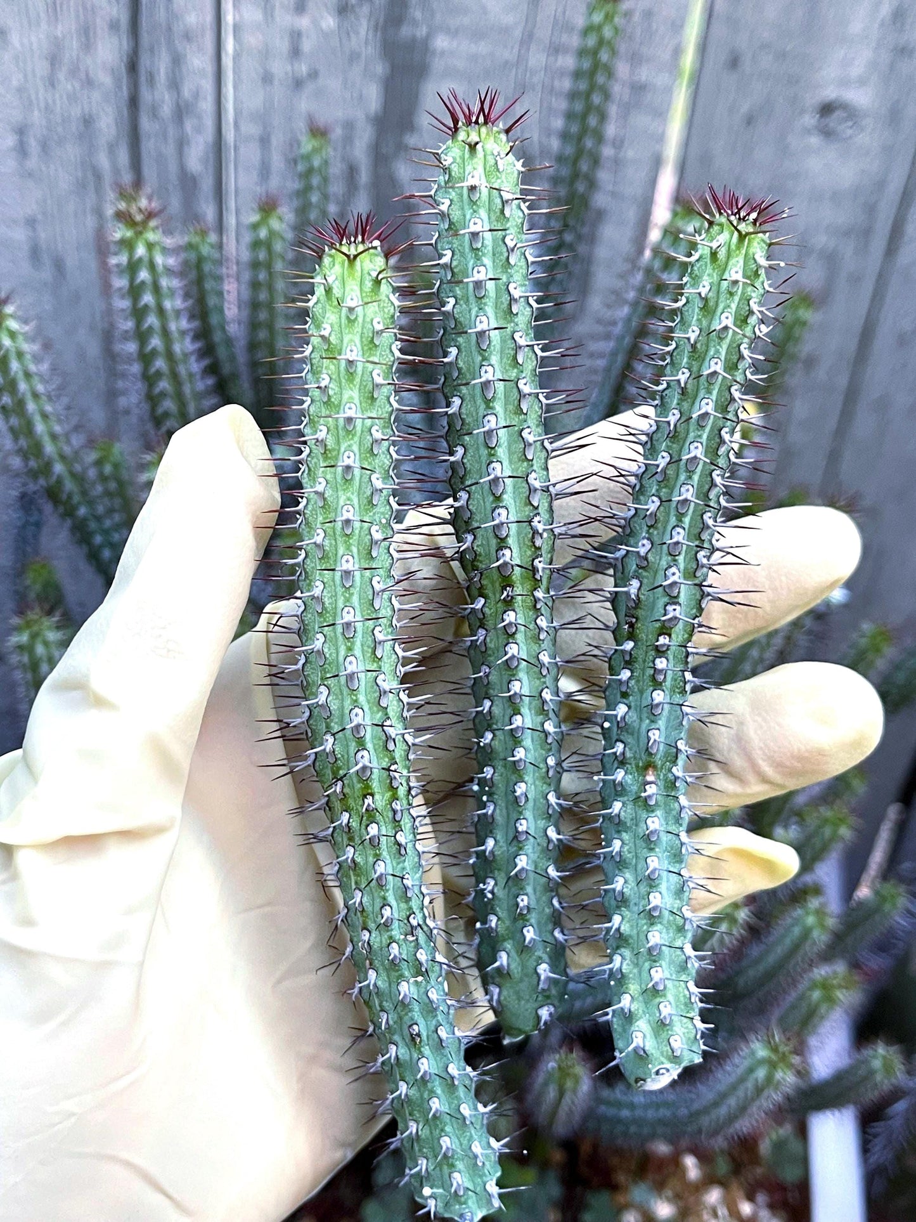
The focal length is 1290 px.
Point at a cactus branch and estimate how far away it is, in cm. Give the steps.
Location: (155, 314)
Opposite edges: (126, 187), (180, 427)
Size in pixels = sqrt((180 - 126)^2 + (427 - 187)^2) = 246 px
True size: about 7.5 cm
Distance = focal length * true size / size in pixels = 1290 * 7.5 / 246 = 39.3 cm
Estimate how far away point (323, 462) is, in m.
0.281
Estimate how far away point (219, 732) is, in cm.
33.4
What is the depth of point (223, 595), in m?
0.307
